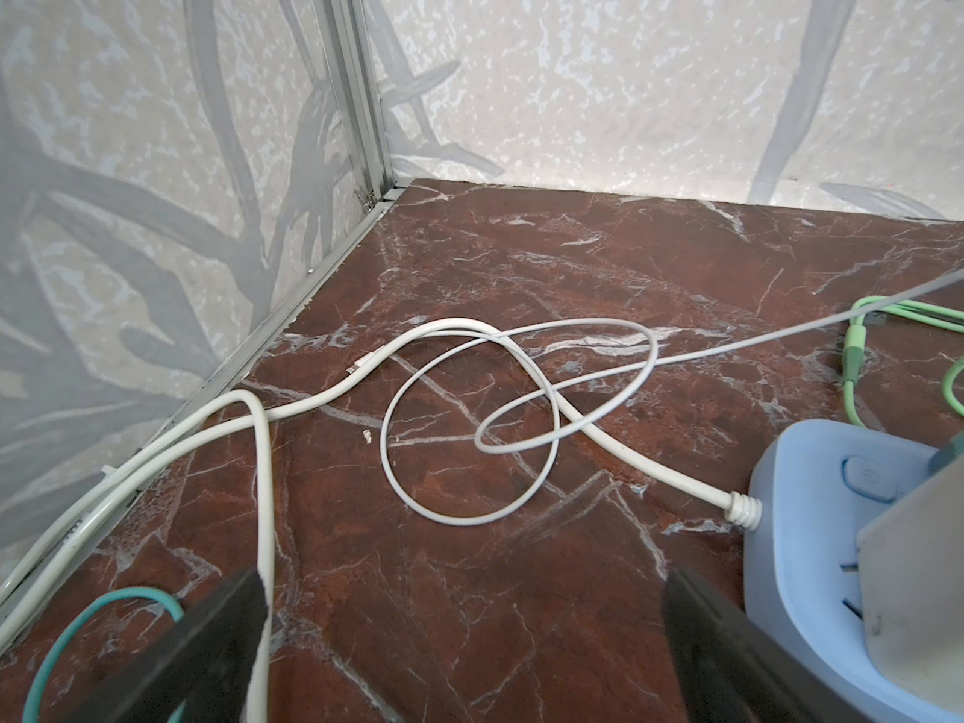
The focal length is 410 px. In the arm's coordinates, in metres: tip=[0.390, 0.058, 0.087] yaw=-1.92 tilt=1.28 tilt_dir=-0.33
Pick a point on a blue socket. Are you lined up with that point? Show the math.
Blue socket: at (814, 564)
Going straight down, the gripper lands at: (477, 675)
Error right in the picture ≈ 0.117 m
Error up in the picture ≈ 0.020 m
Picture right, in the arm's axes = (cos(yaw), sin(yaw)) = (cos(-1.92), sin(-1.92)) = (-0.342, -0.940)
Picture up, in the arm's axes = (-sin(yaw), cos(yaw)) = (0.940, -0.342)
Move = error right · picture right + error up · picture up = 0.117 · (-0.342, -0.940) + 0.020 · (0.940, -0.342) = (-0.021, -0.117) m
Target = tip + move = (0.390, 0.058) + (-0.021, -0.117) = (0.369, -0.059) m
Length of the move = √((-0.021)² + (-0.117)²) = 0.119 m
Lined up (within 0.02 m)? 0.119 ≥ 0.02, so no
